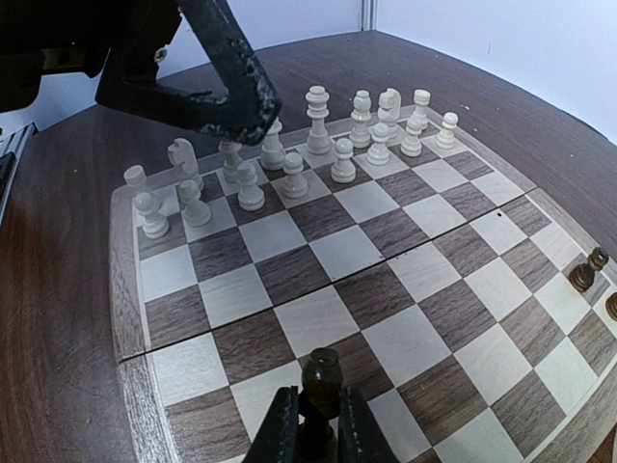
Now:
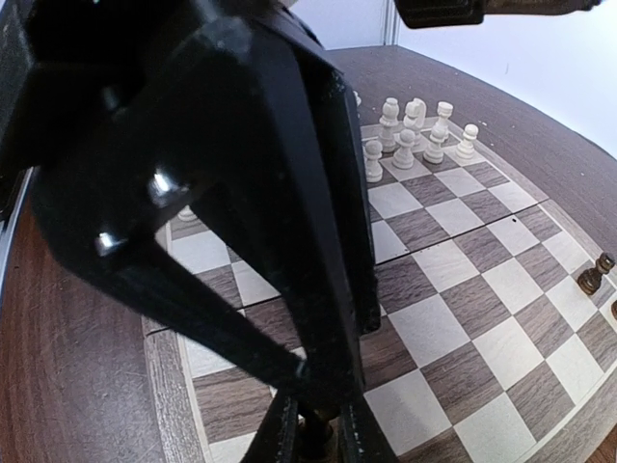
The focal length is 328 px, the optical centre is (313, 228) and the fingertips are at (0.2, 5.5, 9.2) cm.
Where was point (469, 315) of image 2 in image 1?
[450, 326]
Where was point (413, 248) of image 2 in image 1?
[388, 254]
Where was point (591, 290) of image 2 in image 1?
[583, 287]
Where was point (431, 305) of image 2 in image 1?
[408, 317]
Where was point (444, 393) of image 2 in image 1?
[423, 412]
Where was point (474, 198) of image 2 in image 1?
[456, 192]
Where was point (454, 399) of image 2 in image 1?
[434, 419]
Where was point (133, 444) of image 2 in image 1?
out of view
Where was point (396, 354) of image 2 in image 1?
[371, 373]
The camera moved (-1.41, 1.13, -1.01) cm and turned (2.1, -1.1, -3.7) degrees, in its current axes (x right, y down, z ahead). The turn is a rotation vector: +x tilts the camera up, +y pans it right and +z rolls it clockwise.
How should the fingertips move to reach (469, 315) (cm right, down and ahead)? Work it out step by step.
In image 1: (450, 326)
Lens distortion: large, but it mostly cancels out here
Corrected for the turn = (450, 326) rotated by (-2.1, 1.1, 3.7) degrees = (452, 349)
Parallax in y = 349 - 315 = 34 px
Pixels from centre = 349 - 228 = 121 px
Depth = (focal length * move down - pixels from centre * move ahead) / parallax = (328 * 1.13 - 121 * (-1.01)) / 34 = (370.64 - (-122.21)) / 34 = 492.85 / 34 = 14.5 cm
Right of the camera ≈ 7.7 cm
Down from the camera ≈ 4.3 cm
From the fingertips = (right, down, depth) - fingertips = (7.7, 4.3, 14.5) - (0.2, 5.5, 9.2) = (7.5, -1.2, 5.3) cm
Is that point where the fingertips would close? no
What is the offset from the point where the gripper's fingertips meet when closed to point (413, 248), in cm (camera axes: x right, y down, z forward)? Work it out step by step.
In image 1: (388, 254)
Lens distortion: small
Corrected for the turn = (388, 254) rotated by (-2.1, 1.1, 3.7) degrees = (393, 271)
Parallax in y = 271 - 248 = 23 px
Pixels from centre = 271 - 228 = 43 px
Depth = (focal length * move down - pixels from centre * move ahead) / parallax = (328 * 1.13 - 43 * (-1.01)) / 23 = (370.64 - (-43.43)) / 23 = 414.07 / 23 = 18.0 cm
Right of the camera ≈ 5.7 cm
Down from the camera ≈ 1.1 cm
From the fingertips = (right, down, depth) - fingertips = (5.7, 1.1, 18.0) - (0.2, 5.5, 9.2) = (5.5, -4.4, 8.8) cm
Is that point where the fingertips would close? no
